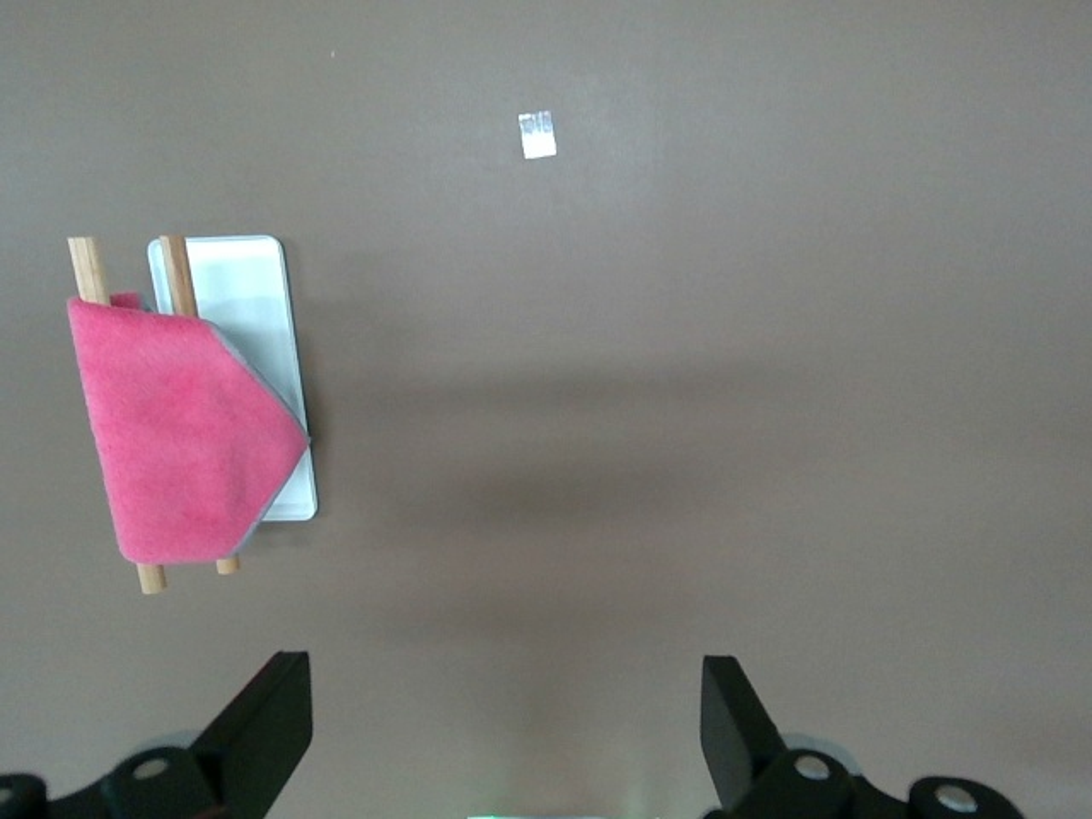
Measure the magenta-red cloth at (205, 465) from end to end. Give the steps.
True size ≈ 17.2 cm
Opposite edges: (175, 316), (224, 557)
Apparent size = √((224 - 175)² + (557 - 316)²) = 246 px
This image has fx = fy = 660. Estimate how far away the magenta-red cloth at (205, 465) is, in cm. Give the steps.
Distance from the camera = focal length · true size / apparent size = 660 · 17.2 / 246 = 46.1 cm
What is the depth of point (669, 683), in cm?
61.6
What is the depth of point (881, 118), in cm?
48.4
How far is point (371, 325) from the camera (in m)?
0.533
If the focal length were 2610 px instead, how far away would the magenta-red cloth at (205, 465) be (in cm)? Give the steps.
Distance from the camera = focal length · true size / apparent size = 2610 · 17.2 / 246 = 182.5 cm
